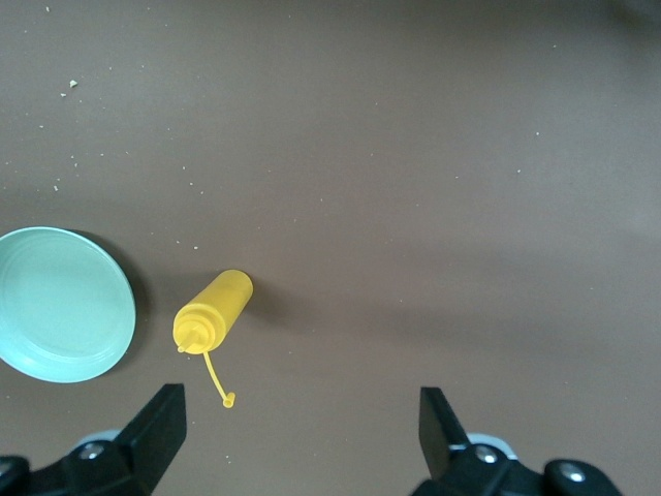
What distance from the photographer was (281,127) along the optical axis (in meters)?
0.457

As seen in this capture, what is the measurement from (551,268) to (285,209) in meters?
0.331

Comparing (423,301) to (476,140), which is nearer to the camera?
(476,140)

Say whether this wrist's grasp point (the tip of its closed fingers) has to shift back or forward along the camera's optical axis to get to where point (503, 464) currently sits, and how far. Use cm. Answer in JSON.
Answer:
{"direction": "back", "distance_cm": 6.4}

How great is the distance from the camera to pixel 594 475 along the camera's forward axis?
9.2 centimetres

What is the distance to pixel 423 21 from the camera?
0.433m

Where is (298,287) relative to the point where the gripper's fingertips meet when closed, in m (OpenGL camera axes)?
(-0.031, 0.013, -0.331)

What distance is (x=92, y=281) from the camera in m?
0.492

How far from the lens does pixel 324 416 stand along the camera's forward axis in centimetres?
53.1

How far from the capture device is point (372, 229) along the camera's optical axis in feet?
1.572

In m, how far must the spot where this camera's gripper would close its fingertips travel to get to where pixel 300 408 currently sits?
0.397

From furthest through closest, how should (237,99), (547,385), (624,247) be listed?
(547,385) > (624,247) > (237,99)

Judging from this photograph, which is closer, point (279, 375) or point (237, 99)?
point (237, 99)

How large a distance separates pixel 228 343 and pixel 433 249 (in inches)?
11.16

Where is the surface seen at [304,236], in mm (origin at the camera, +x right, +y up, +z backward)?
(-35, 16, -482)

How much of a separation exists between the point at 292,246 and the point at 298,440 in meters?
0.269

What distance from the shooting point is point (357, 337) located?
507mm

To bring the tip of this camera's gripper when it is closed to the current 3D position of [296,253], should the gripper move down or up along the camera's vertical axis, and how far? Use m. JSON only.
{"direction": "up", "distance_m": 0.055}

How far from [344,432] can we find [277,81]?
451 millimetres

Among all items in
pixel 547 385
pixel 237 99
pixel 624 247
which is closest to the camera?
pixel 237 99

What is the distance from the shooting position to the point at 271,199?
0.474m

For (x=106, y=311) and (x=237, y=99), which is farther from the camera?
(x=106, y=311)

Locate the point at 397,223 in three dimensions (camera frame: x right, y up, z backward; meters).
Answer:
(0.076, 0.031, -0.477)

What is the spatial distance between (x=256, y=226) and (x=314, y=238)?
71 millimetres

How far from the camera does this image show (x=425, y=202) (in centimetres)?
47.2

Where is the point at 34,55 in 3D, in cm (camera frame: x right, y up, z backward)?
(-33.5, 21.8, -44.5)

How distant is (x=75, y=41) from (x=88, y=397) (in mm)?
442
